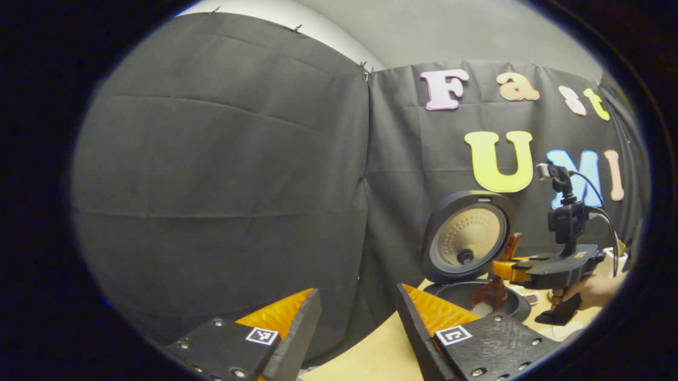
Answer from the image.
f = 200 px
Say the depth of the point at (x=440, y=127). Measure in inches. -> 34.6 inches.
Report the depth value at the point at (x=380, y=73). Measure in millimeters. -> 1166 millimeters.
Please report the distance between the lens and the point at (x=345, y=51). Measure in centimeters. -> 188.8 centimeters.
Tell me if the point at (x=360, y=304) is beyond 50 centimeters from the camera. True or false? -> True.
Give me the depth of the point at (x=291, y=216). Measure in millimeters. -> 737 millimeters.
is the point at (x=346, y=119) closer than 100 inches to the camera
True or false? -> True.
